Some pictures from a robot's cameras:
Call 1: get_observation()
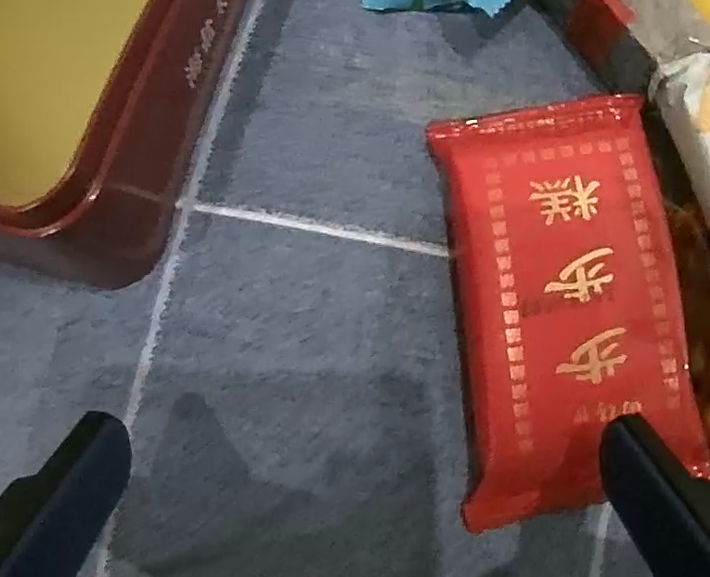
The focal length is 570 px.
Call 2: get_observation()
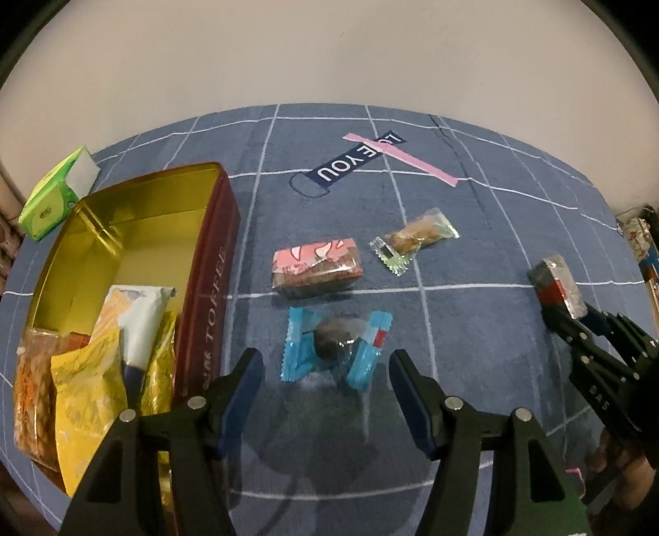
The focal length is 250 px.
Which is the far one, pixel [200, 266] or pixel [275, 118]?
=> It would be pixel [275, 118].
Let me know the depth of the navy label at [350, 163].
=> Close to 22.6 cm.
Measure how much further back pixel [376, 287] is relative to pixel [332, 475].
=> The gap is 5.5 cm.
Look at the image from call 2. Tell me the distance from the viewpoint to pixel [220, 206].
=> Somewhere near 14.4 cm.
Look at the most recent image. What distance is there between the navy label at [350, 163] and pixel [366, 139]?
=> Somewhere around 5.5 cm.
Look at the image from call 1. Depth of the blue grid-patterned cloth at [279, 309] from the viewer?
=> Approximately 14.4 cm.
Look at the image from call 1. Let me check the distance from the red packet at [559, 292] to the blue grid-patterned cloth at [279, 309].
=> About 6.9 cm apart.
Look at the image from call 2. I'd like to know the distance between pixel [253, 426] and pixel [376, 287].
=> About 11.5 cm.
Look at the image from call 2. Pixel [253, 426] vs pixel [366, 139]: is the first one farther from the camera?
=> No
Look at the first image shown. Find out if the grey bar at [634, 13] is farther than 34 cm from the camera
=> No
